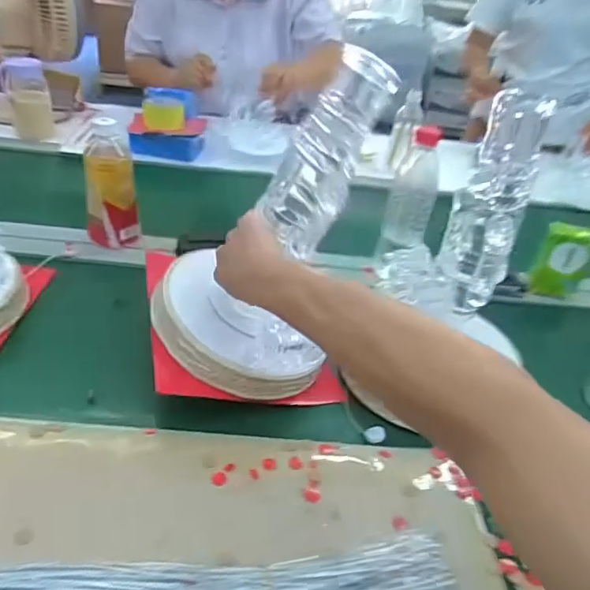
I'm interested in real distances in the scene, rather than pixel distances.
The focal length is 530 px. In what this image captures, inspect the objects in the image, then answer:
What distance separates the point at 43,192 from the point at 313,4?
0.816 meters

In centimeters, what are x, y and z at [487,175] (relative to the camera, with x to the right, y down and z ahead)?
(18.4, -11.4, 50.6)

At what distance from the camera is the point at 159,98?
3.663ft

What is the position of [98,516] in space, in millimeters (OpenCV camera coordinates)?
(-170, 191, 457)

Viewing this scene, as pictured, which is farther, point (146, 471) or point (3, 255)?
point (3, 255)

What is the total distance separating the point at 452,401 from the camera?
276 millimetres

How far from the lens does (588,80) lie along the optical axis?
141.0 centimetres

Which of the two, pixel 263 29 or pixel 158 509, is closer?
pixel 158 509

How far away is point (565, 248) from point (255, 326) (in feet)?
1.674

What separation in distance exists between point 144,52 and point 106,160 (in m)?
0.847

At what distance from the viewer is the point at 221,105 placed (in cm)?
128.1

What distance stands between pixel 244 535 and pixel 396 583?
0.146 meters

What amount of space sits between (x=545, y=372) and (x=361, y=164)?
0.662 metres

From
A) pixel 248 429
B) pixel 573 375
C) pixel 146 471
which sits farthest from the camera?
pixel 573 375

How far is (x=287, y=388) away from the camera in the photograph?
55.6 centimetres

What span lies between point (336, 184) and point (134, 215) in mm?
392

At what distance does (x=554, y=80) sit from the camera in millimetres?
1338

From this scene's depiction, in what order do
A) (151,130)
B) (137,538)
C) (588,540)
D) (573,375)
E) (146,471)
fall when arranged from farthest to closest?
1. (151,130)
2. (573,375)
3. (146,471)
4. (137,538)
5. (588,540)

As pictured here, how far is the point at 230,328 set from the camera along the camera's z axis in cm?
56.8

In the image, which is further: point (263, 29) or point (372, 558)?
point (263, 29)

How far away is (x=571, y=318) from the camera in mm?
787

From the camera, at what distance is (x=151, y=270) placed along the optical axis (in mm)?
648

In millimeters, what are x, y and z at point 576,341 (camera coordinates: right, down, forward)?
(419, 69, 787)
